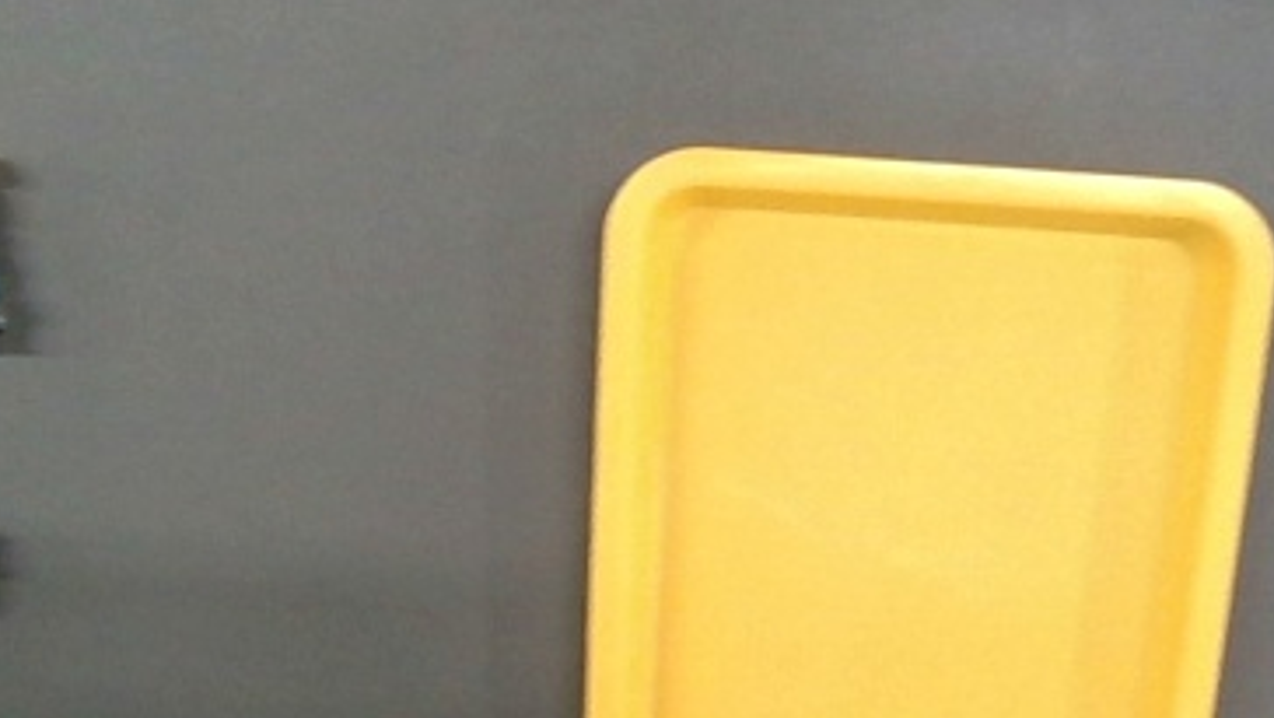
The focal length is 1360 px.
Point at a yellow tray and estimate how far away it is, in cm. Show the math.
Position in the image: (929, 411)
Edges: (595, 527), (1231, 572)
Apparent size = √((1231 − 595)² + (572 − 527)²) = 638 px
True size ≈ 26.5 cm
Depth = focal length × true size / apparent size = 1360 × 26.5 / 638 = 56.5 cm
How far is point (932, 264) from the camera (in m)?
0.561
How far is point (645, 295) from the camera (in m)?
0.542
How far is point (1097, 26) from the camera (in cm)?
54.0
